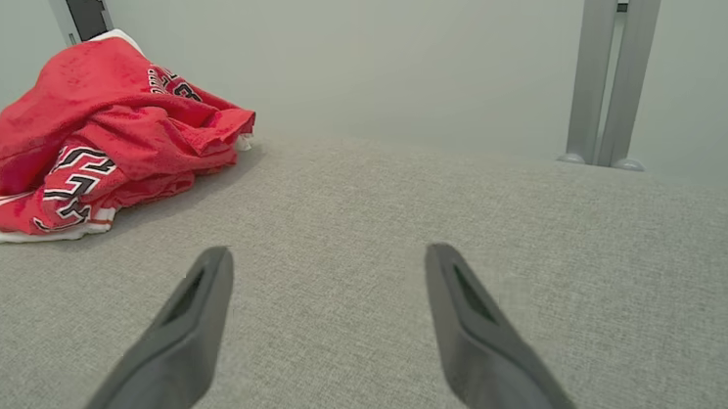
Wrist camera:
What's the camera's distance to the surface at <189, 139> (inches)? Its depth is about 15.5in.
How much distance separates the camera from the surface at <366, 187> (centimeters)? 39.4cm.
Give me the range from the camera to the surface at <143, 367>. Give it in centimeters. That's 7.0cm.
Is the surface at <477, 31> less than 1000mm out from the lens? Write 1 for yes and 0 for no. 1
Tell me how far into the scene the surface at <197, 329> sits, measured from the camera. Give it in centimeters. About 7.9cm.
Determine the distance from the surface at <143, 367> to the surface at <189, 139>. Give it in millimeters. Estimated: 352mm.
